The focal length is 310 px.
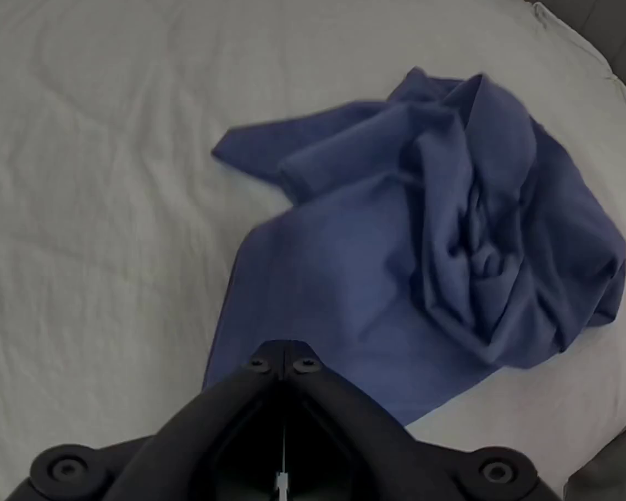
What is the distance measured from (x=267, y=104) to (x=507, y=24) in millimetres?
644

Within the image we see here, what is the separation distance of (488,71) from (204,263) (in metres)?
0.438

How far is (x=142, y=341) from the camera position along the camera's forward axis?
155mm

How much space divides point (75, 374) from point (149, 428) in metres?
0.054

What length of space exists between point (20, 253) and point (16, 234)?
0.019 meters

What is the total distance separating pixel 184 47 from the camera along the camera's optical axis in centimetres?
26.9

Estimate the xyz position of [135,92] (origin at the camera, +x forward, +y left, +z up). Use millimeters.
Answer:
(231, 164, 144)

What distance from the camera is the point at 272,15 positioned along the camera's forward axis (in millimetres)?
323

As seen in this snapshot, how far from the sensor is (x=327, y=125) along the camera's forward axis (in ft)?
0.761

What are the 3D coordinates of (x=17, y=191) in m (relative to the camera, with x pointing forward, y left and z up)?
(0.171, 0.237, 0.038)

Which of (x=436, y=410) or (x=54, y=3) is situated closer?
(x=436, y=410)

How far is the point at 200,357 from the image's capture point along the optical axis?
0.158 meters

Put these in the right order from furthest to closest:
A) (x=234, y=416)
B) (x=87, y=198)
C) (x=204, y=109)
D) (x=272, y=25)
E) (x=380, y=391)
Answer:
(x=272, y=25) → (x=204, y=109) → (x=87, y=198) → (x=380, y=391) → (x=234, y=416)

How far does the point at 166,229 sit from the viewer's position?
0.185 metres

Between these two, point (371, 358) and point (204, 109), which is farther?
point (204, 109)

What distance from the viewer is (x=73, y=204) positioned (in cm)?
17.8

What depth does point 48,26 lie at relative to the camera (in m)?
0.274

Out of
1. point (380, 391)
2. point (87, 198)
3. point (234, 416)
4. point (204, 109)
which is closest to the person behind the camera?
point (234, 416)

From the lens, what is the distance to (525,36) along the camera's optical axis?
471 millimetres

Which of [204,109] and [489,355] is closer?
[489,355]

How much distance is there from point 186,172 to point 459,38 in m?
0.462

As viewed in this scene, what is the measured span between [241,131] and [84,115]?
15.3cm

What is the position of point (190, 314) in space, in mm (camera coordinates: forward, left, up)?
(166, 68, -38)
